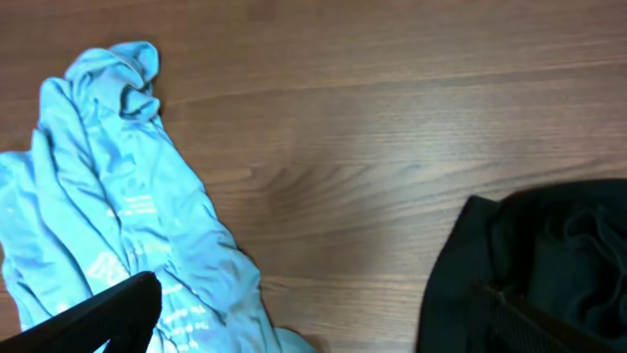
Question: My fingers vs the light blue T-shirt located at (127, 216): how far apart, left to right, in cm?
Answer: 22.4 centimeters left

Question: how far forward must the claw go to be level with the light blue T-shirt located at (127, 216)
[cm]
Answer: roughly 24.8 centimeters

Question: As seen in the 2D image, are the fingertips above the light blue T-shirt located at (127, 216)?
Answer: no

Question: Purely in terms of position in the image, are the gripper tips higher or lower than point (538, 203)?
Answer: lower

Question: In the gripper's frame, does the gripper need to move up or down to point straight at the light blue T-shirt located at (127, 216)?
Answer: down

